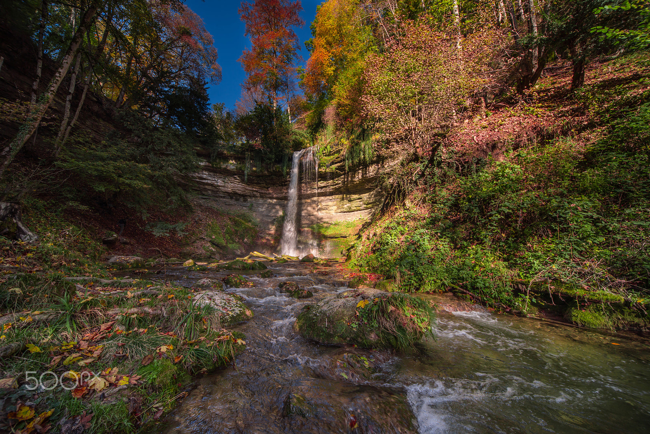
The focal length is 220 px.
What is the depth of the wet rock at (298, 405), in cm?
210.4
